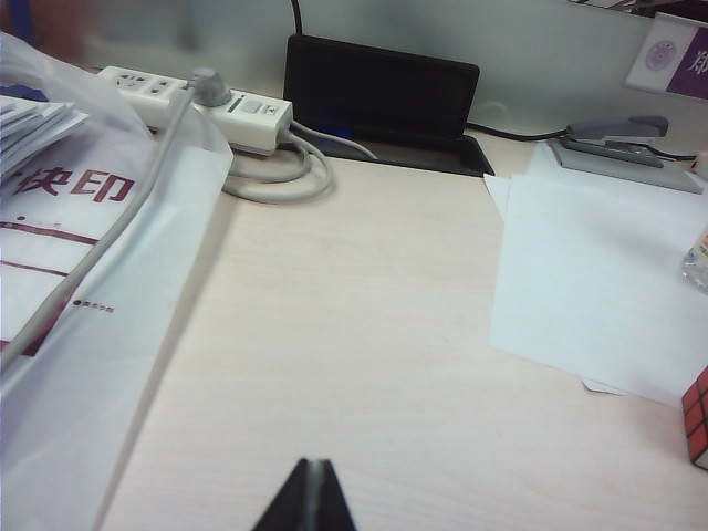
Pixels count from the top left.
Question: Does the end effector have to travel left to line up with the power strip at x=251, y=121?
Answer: yes

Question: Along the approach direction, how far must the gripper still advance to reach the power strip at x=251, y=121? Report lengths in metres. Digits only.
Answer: 0.415

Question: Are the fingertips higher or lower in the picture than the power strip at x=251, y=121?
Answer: lower

